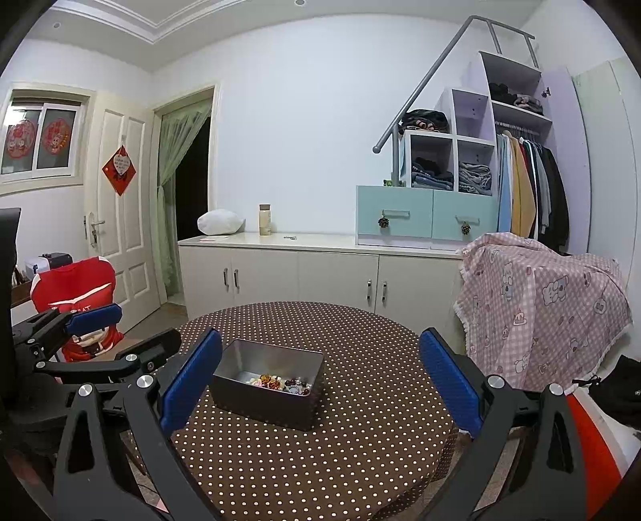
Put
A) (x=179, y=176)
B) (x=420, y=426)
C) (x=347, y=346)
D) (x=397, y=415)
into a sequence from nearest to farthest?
1. (x=420, y=426)
2. (x=397, y=415)
3. (x=347, y=346)
4. (x=179, y=176)

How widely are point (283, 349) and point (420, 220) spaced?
0.977 m

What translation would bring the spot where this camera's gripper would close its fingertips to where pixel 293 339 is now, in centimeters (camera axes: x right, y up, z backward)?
(-5.4, -11.9, -34.8)

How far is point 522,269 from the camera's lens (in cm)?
59.2

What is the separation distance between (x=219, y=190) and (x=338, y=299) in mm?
1205

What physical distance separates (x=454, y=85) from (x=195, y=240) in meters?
1.963

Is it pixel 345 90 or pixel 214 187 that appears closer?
pixel 345 90

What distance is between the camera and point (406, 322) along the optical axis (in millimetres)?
1109

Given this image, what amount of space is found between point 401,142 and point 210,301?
4.429 feet

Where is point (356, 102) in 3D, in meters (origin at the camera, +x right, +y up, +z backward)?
(0.235, 1.012, -1.332)

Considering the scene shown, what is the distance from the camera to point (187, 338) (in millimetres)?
445

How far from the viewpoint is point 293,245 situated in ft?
3.838

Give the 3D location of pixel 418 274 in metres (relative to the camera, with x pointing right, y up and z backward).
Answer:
(0.442, -0.058, -1.051)

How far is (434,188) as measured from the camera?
1.057 m

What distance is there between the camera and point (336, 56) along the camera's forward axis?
1.271 meters

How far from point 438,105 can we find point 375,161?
0.547 metres

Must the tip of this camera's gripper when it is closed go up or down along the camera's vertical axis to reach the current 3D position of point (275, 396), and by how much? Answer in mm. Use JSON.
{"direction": "down", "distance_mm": 115}

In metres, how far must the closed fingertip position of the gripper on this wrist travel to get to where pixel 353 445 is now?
0.210

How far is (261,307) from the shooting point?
62.3 centimetres

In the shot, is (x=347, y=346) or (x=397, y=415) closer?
(x=397, y=415)

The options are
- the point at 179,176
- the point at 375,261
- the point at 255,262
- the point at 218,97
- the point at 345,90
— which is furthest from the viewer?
the point at 179,176

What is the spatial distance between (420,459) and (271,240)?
1231mm

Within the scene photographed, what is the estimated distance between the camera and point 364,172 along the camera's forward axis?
142.6 centimetres

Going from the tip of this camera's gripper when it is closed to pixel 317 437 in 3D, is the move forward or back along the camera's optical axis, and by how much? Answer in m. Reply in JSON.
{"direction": "forward", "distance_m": 0.115}

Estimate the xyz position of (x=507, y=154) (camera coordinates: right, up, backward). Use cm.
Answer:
(92.0, 52.4, -87.0)

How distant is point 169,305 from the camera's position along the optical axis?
83.65 inches
